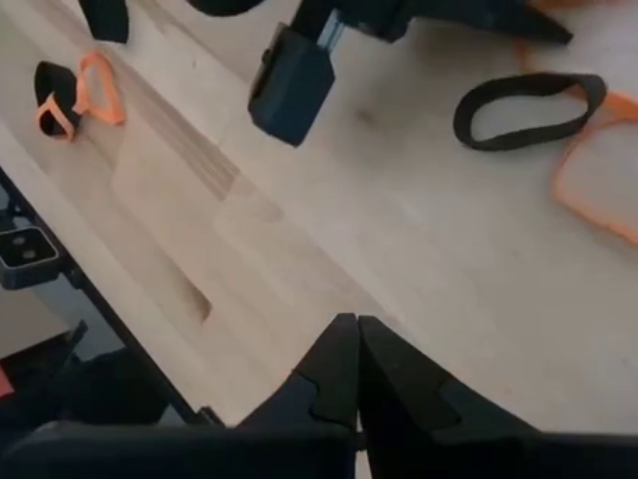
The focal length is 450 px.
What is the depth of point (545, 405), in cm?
20.7
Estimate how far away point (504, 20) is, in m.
0.17
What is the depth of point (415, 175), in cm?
21.9
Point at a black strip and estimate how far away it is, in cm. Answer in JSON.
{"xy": [536, 84], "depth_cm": 18.2}
